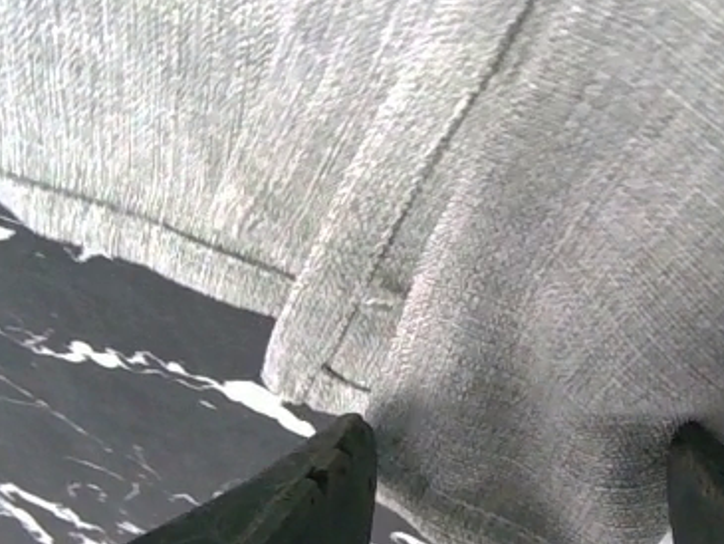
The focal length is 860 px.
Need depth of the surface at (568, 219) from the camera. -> 118 millimetres
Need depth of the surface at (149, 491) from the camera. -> 281 millimetres
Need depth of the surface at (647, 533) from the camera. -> 142 millimetres
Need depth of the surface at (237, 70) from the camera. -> 138 millimetres
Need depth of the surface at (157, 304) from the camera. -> 211 millimetres
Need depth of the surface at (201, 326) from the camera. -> 206 millimetres
